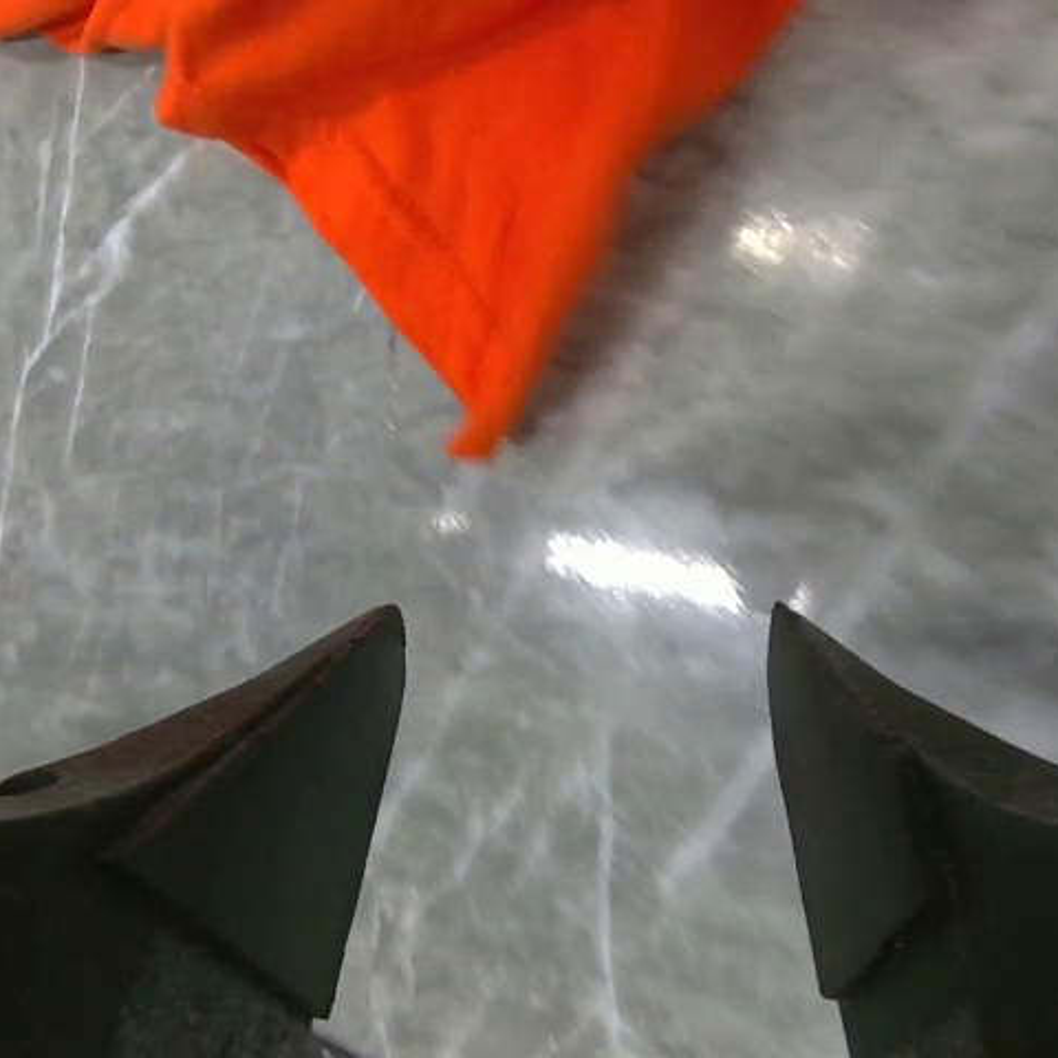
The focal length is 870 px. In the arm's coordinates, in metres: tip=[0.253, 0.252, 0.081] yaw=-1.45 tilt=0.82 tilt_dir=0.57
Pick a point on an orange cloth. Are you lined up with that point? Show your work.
Orange cloth: at (459, 142)
Spot straight below the gripper: (719, 559)
Offset right in the picture ≈ -0.068 m
Offset up in the picture ≈ 0.104 m
Picture right, in the arm's axes = (cos(yaw), sin(yaw)) = (cos(-1.45), sin(-1.45)) = (0.121, -0.993)
Picture up, in the arm's axes = (-sin(yaw), cos(yaw)) = (0.993, 0.121)
Move = offset right * picture right + offset up * picture up = -0.068 * (0.121, -0.993) + 0.104 * (0.993, 0.121) = (0.095, 0.080) m
Target = tip + move = (0.253, 0.252) + (0.095, 0.080) = (0.348, 0.332) m
Length of the move = sqrt(0.095^2 + 0.080^2) = 0.124 m
Lined up (within 0.02 m)? 0.124 >= 0.02, so no
